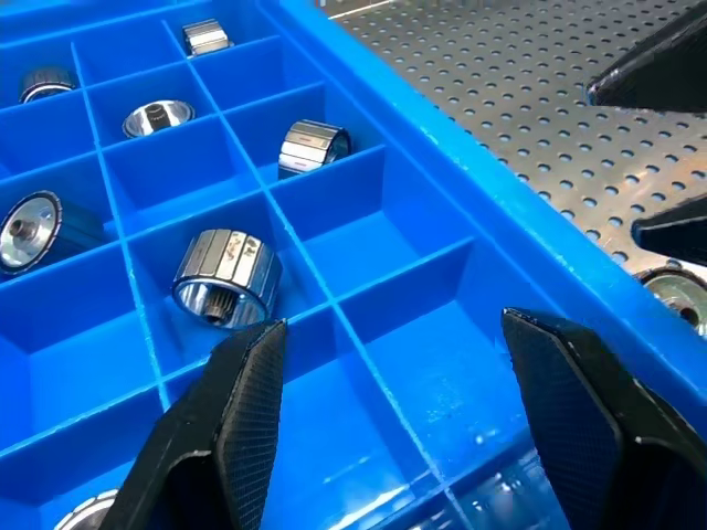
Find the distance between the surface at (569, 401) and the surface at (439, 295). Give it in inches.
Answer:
Estimated: 3.4 inches.
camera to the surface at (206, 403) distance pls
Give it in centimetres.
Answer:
It's 6.9 centimetres away.
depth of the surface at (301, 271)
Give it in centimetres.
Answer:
Somewhere near 15.3 centimetres.
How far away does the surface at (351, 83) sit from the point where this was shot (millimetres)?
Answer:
Estimated at 181 millimetres.
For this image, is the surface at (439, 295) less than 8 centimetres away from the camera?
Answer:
No.
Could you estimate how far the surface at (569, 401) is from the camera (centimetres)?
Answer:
Roughly 7.4 centimetres from the viewpoint.
